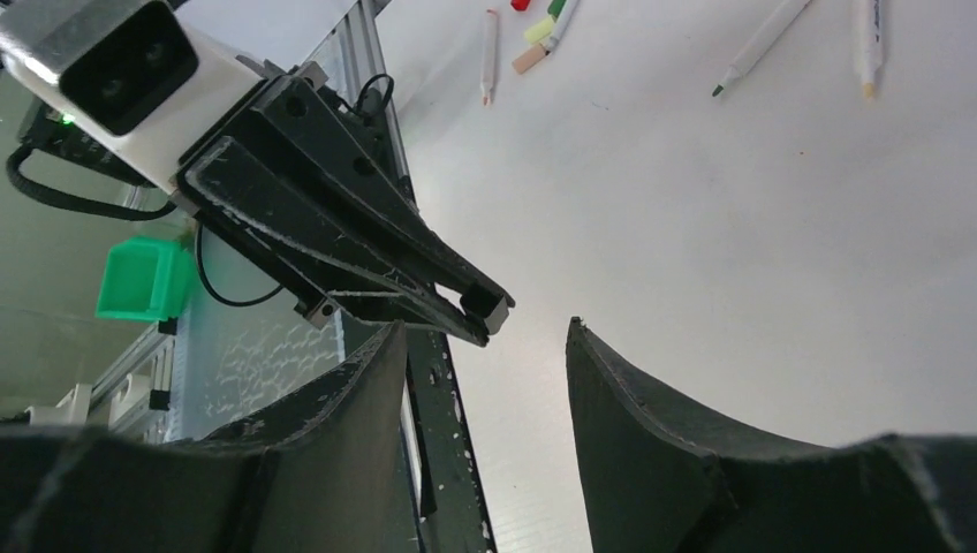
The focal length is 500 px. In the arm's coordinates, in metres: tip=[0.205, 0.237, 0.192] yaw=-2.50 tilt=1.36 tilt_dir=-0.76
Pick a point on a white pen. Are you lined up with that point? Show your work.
White pen: at (758, 40)
Where the gripper would land if lowered vertically: (681, 407)
Offset right in the picture ≈ 0.086 m
Offset up in the picture ≈ 0.219 m
Picture right, in the arm's axes = (cos(yaw), sin(yaw)) = (cos(-2.50), sin(-2.50)) = (-0.801, -0.598)
Picture up, in the arm's axes = (-sin(yaw), cos(yaw)) = (0.598, -0.801)
Move = offset right × picture right + offset up × picture up = 0.086 × (-0.801, -0.598) + 0.219 × (0.598, -0.801) = (0.062, -0.227) m
Target = tip + move = (0.205, 0.237) + (0.062, -0.227) = (0.267, 0.010) m
Length of the move = √(0.062² + (-0.227)²) = 0.235 m
Lined up (within 0.02 m)? 0.235 ≥ 0.02, so no
